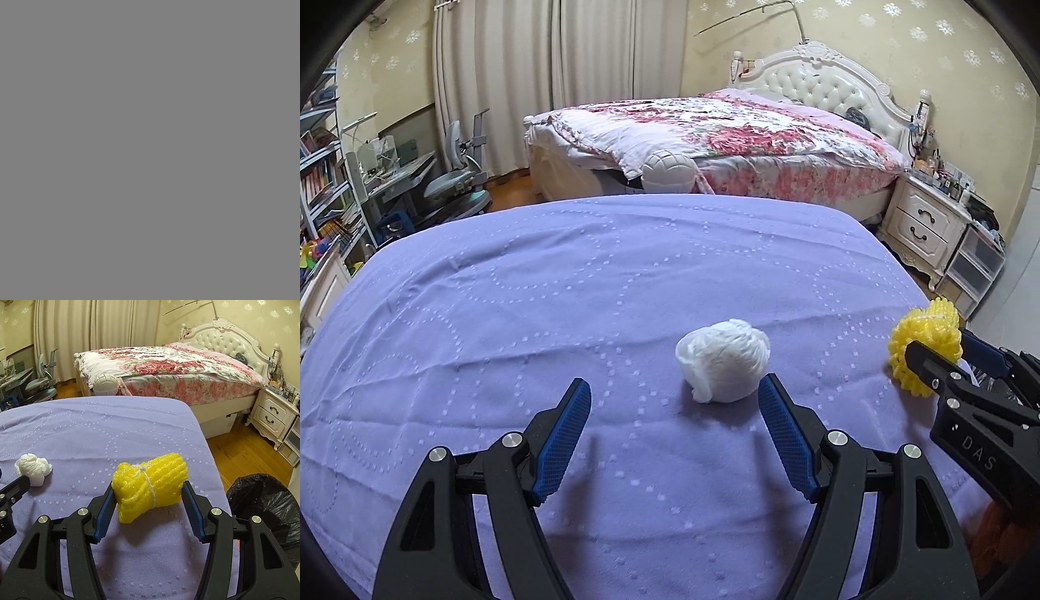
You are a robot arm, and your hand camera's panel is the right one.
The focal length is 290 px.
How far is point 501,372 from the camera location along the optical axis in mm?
143

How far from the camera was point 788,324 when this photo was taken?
175 millimetres

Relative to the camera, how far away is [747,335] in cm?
12.0

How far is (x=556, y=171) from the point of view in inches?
45.50

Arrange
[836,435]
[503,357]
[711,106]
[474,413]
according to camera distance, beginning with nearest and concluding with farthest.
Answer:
[836,435]
[474,413]
[503,357]
[711,106]

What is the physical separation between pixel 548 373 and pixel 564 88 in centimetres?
276.8

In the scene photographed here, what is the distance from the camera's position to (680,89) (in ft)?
7.951

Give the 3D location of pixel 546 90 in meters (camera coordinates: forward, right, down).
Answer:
(1.734, -1.117, -1.923)

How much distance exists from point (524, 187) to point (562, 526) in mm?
2543

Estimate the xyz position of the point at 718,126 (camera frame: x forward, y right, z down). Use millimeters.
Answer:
(628, 115, -483)

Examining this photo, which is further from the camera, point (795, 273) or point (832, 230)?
point (832, 230)

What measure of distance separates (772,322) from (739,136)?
1.938 ft

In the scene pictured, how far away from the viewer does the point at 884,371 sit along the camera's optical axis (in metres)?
0.147

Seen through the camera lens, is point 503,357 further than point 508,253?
No

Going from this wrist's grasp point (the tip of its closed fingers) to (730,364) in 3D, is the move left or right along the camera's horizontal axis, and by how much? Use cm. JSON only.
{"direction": "right", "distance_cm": 2.4}

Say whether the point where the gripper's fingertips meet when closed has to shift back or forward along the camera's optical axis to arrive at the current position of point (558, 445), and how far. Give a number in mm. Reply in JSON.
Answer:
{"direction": "back", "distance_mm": 54}

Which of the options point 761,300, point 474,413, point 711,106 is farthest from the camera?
point 711,106

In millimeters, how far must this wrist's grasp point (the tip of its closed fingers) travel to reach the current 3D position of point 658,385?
17

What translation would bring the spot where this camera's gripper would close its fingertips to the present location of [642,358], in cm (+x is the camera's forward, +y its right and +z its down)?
(2.5, -1.7, -0.7)

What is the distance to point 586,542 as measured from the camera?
0.282ft

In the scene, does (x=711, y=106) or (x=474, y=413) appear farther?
(x=711, y=106)

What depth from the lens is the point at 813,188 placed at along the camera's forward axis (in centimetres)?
75.3

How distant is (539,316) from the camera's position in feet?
0.572

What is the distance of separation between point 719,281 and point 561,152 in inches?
34.86

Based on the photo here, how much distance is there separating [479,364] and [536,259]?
0.108 metres

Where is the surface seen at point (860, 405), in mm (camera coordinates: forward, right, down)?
(133, 108, 55)

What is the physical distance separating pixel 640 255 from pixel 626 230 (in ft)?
0.147
